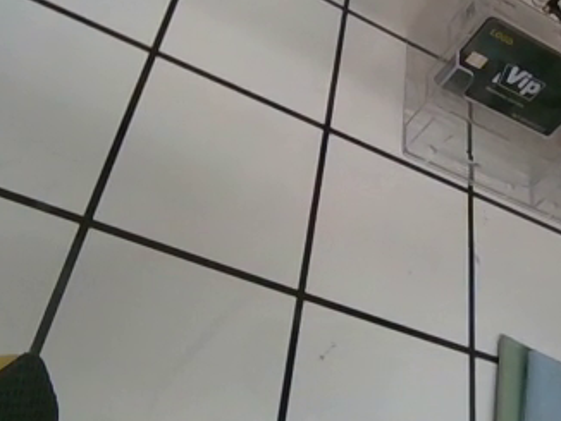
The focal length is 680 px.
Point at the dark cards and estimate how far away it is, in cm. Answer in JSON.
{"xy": [522, 86], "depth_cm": 40.3}
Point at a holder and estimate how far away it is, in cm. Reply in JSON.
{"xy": [513, 164], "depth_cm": 44.4}
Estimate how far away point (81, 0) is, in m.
0.331
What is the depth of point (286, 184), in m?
0.341
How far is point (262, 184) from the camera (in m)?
0.334
